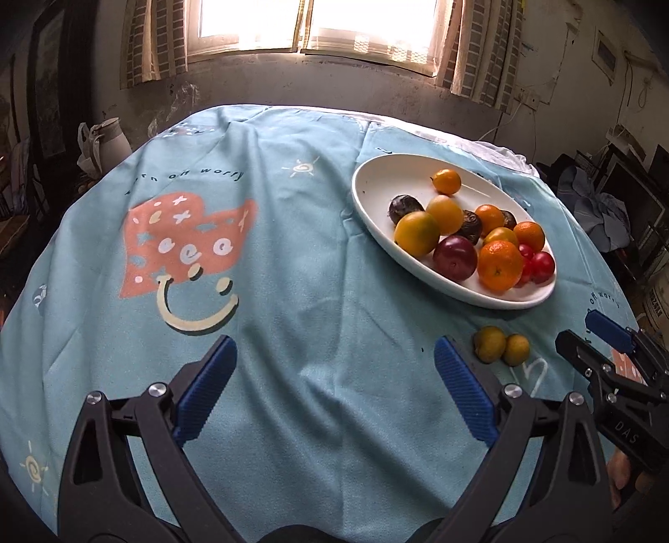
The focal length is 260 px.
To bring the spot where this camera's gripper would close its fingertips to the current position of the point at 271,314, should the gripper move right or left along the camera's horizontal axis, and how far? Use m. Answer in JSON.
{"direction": "left", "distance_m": 0.039}

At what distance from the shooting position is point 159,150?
1.009 feet

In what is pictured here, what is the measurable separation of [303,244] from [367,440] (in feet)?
0.521

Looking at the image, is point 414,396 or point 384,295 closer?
point 414,396

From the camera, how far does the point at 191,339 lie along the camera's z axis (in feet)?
0.483

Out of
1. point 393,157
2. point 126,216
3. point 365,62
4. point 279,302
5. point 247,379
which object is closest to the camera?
point 247,379

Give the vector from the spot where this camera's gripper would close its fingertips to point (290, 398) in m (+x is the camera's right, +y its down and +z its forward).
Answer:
(-0.025, 0.041, 0.001)

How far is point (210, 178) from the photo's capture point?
0.875ft

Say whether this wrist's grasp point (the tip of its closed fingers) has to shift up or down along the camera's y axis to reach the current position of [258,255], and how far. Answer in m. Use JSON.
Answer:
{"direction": "up", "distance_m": 0.041}

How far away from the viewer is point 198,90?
782 millimetres

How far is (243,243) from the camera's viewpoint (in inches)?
7.52

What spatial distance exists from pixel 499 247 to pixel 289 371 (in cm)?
19.0

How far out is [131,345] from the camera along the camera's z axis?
12.9 centimetres

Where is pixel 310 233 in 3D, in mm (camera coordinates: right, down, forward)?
(-22, -28, 229)

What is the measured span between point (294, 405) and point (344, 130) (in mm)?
463

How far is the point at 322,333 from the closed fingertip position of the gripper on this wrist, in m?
0.038

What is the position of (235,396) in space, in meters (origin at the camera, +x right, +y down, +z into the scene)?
(-0.058, 0.077, 0.128)

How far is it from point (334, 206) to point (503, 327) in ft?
0.656

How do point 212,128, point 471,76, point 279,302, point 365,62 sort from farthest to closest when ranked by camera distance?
point 365,62, point 471,76, point 212,128, point 279,302

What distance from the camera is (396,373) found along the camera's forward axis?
0.155 m

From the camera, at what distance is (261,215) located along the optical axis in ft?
0.672

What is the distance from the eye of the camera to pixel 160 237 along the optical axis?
197 millimetres

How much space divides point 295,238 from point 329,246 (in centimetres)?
3.1

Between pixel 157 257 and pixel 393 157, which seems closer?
pixel 157 257

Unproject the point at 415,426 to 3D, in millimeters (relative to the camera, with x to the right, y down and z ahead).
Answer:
(50, 100, 130)

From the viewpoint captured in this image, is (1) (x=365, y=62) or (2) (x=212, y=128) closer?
(2) (x=212, y=128)

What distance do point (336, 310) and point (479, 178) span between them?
30.0cm
